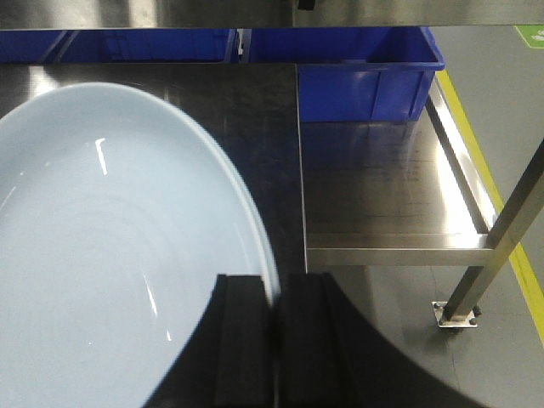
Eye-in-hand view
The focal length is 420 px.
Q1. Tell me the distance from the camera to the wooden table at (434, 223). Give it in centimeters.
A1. not found

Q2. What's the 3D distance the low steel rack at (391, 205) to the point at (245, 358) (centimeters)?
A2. 88.9

